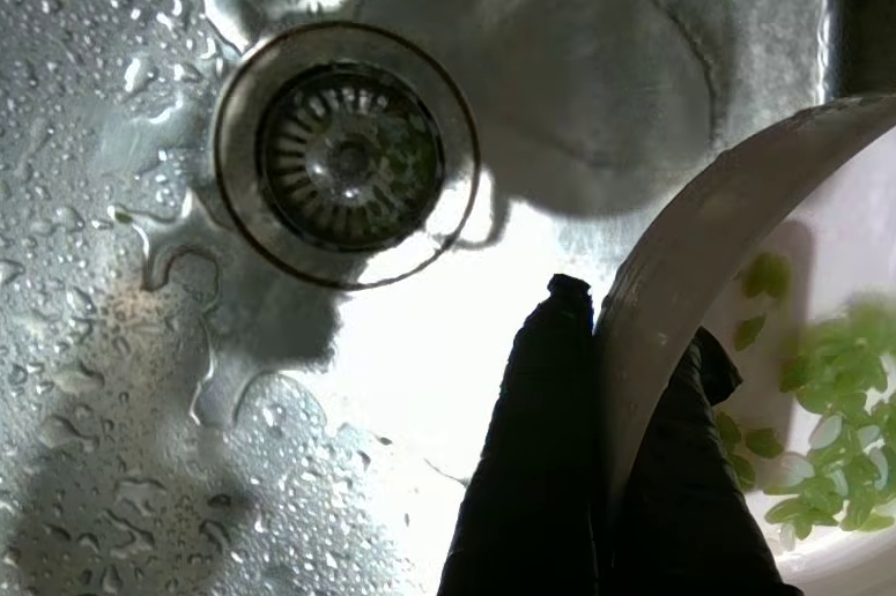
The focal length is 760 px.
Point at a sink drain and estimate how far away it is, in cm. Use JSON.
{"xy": [347, 143], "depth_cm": 34.8}
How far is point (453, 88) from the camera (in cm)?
34.8
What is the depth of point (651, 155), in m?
0.376
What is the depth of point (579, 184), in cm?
37.5
